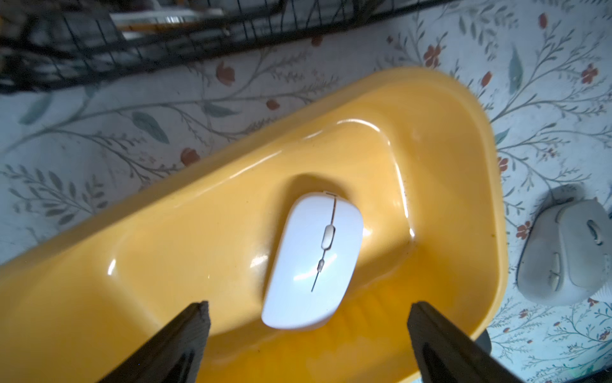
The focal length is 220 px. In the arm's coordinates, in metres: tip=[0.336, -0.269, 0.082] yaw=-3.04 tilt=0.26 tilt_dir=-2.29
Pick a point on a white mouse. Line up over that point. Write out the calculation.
White mouse: pixel (319, 246)
Where the gripper would land: (292, 255)
Gap right in the picture ≈ 0.017 m
Gap up in the picture ≈ 0.005 m
Picture right, in the arm's axes = (cos(yaw), sin(yaw)) = (cos(-3.04), sin(-3.04)) = (-0.995, -0.101)
Picture up, in the arm's axes = (-sin(yaw), cos(yaw)) = (0.101, -0.995)
Move = gap right × picture right + gap up × picture up = 0.017 × (-0.995, -0.101) + 0.005 × (0.101, -0.995) = (-0.016, -0.007) m
New position = tip + move = (0.336, -0.269) + (-0.016, -0.007) = (0.320, -0.276) m
Length of the move = √((-0.016)² + (-0.007)²) = 0.017 m
Lined up already (within 0.02 m)? 0.017 < 0.02, so yes
